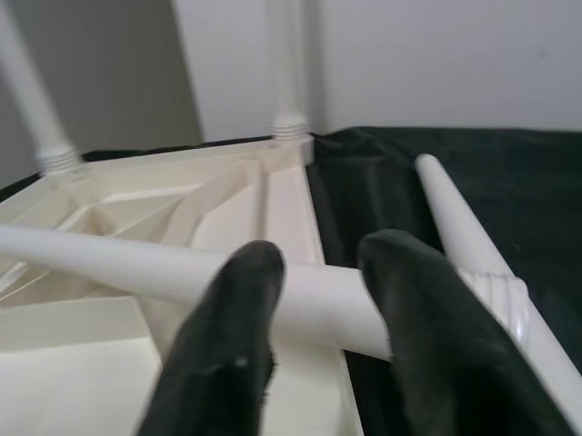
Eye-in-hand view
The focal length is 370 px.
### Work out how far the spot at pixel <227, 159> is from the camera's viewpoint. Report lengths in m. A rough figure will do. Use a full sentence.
The distance between the lens and the spot at pixel <227, 159> is 0.45 m.

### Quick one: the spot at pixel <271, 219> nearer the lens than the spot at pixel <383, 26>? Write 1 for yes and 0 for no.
1

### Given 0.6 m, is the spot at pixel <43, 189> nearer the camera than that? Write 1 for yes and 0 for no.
1

